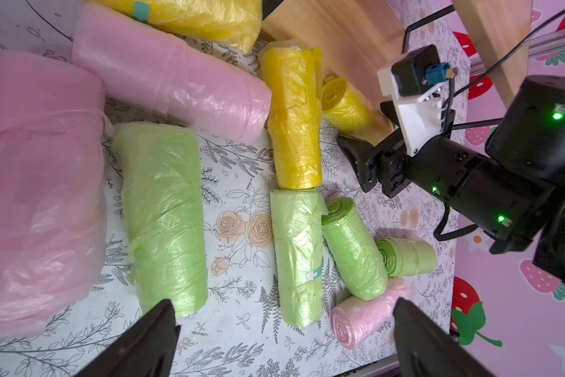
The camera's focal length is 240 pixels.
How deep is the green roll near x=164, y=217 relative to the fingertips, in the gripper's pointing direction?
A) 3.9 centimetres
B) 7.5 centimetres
B)
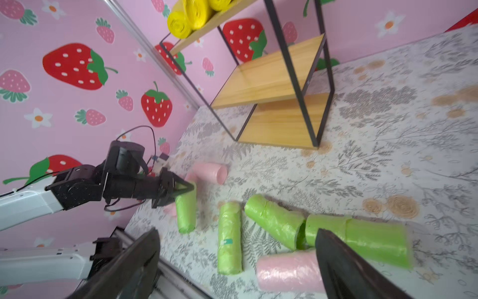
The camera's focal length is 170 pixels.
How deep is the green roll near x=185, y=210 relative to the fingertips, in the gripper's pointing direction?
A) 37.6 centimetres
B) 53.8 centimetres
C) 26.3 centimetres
C)
